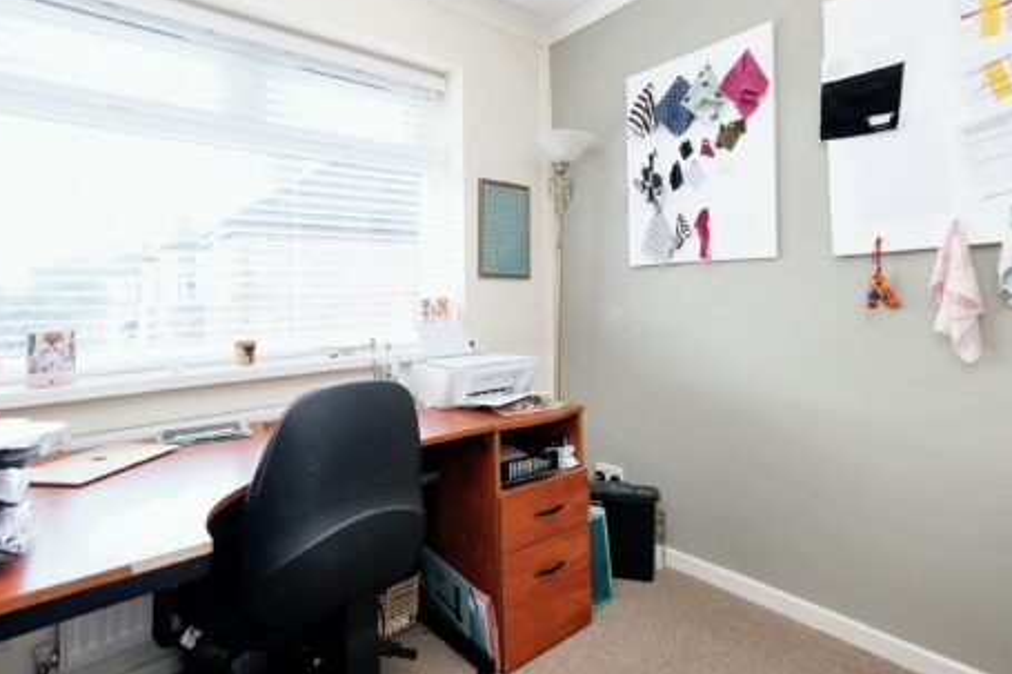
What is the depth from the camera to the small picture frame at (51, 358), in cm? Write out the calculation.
Edges: (51, 329), (51, 387)
Physical size across the view: about 15.5 cm
Apparent size = 387 - 329 = 58 px
Focal length: about 530 px
Depth = focal length * physical size / apparent size = 530 * 15.5 / 58 = 141.6 cm
